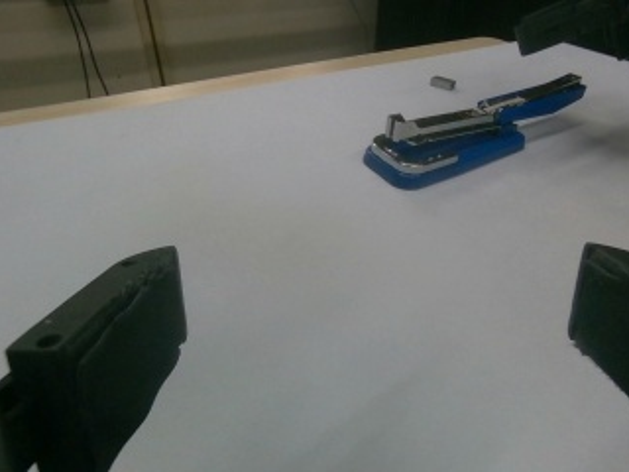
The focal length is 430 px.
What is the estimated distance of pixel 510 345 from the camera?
0.636ft

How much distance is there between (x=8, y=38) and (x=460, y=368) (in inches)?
56.50

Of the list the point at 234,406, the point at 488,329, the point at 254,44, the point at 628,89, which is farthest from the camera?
the point at 254,44

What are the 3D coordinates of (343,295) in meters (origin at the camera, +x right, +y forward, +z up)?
(0.015, 0.218, -0.031)

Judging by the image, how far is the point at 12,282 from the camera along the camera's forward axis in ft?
0.739

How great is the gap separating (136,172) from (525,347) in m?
0.271

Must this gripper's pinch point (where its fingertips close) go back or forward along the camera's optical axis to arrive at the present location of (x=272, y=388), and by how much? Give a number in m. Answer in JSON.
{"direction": "forward", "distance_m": 0.065}

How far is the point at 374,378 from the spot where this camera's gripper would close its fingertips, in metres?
0.087

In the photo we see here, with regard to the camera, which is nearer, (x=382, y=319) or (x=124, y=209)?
(x=382, y=319)

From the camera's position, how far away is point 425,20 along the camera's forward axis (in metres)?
1.315

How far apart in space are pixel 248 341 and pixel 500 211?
7.20 inches

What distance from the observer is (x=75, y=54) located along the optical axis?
4.161 ft

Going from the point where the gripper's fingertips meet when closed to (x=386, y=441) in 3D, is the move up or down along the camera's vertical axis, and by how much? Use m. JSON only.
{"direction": "down", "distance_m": 0.070}

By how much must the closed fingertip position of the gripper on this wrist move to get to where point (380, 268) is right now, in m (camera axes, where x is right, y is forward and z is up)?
(0.021, 0.120, -0.010)

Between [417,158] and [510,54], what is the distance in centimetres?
35.8

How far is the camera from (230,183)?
29.9 centimetres

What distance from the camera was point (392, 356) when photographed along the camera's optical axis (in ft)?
0.621

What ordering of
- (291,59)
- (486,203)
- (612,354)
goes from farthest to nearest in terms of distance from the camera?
(291,59), (486,203), (612,354)

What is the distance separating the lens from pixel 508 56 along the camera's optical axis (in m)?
0.538

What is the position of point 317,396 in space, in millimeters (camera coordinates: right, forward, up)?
(1, 175, -66)

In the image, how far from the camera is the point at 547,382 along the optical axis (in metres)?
0.178

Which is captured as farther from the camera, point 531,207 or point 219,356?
point 531,207

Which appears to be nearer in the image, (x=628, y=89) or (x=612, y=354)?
(x=612, y=354)

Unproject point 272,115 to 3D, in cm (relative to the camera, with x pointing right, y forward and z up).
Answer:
(-3.8, 38.7, 10.9)

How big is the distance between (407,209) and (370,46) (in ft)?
5.796

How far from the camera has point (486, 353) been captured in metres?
0.190

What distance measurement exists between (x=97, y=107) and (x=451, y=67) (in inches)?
15.63
